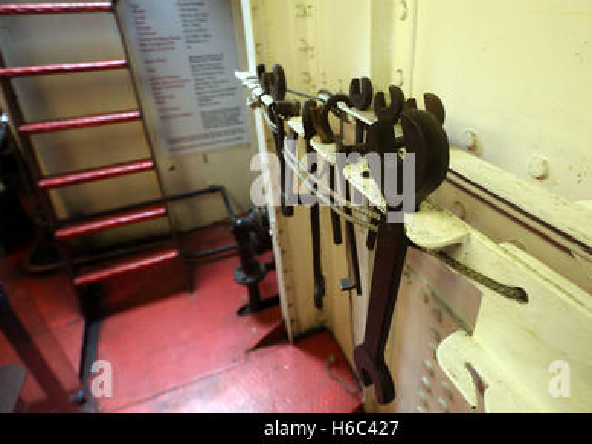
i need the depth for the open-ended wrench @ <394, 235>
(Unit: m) 0.549 m
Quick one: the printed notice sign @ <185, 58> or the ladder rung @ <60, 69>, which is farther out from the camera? the printed notice sign
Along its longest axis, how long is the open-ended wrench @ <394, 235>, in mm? 402 mm
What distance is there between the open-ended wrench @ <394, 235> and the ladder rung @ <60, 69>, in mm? 1347 mm
